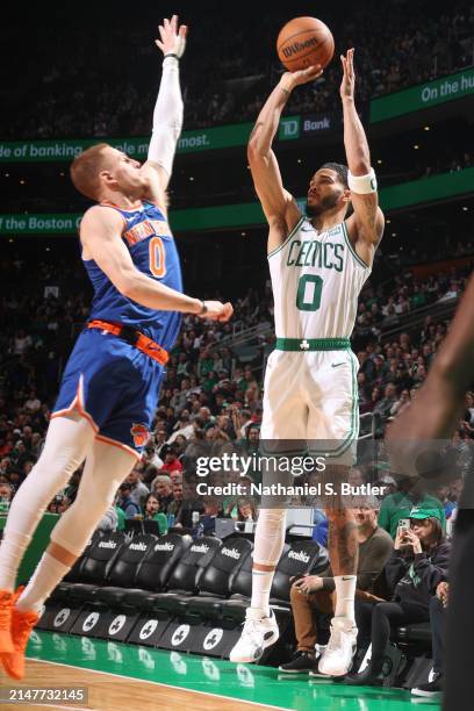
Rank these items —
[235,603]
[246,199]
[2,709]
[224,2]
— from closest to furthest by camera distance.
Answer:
[2,709] → [235,603] → [246,199] → [224,2]

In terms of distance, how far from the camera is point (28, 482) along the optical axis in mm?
4758

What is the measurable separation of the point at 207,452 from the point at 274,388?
4.98ft

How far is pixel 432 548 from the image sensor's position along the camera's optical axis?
822 cm

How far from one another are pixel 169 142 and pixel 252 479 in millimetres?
1979

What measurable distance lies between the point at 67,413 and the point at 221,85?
26456 mm

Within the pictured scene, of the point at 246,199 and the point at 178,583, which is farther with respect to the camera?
the point at 246,199

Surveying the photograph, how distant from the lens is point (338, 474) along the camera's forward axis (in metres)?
5.77

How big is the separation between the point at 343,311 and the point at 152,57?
27.9m

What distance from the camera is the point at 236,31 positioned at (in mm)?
32438

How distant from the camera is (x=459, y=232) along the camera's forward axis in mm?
28266

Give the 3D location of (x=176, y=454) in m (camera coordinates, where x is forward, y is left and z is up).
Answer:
(12.49, 0.72, -1.17)

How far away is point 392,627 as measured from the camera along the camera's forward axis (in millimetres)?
8469

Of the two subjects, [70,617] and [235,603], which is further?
[70,617]

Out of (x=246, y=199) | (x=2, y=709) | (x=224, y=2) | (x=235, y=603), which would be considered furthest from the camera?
(x=224, y=2)

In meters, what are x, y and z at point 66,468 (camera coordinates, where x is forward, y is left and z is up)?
(4.75, 0.76, -0.51)

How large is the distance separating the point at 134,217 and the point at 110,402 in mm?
932

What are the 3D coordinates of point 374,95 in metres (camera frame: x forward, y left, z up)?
(25.02, -3.24, 6.11)

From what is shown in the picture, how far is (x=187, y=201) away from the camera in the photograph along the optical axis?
3072 centimetres

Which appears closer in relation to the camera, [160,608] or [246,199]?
[160,608]

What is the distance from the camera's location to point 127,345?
4.95 meters

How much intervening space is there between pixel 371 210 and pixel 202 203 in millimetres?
24903

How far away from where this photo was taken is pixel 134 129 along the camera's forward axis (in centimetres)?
2956
